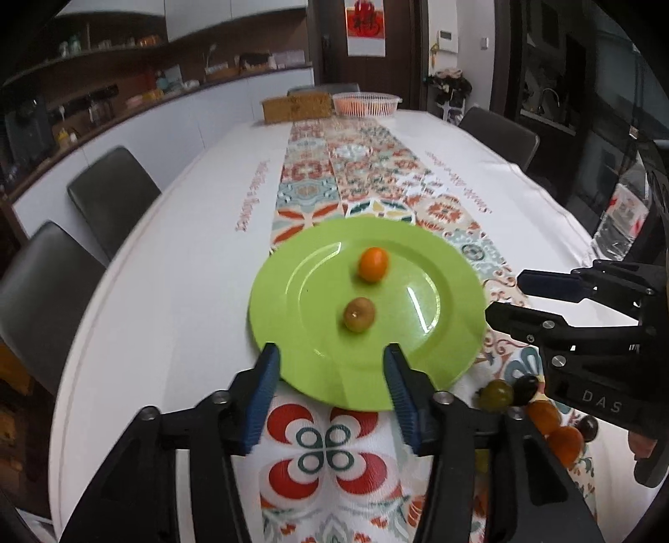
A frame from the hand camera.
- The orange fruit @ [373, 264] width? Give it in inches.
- Around 1.1 inches.
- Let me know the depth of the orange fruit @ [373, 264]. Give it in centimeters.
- Around 23.7 centimeters.
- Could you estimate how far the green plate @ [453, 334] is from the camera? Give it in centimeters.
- Around 19.4 centimeters.
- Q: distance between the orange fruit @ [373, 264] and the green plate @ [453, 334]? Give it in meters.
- Around 0.097 meters.
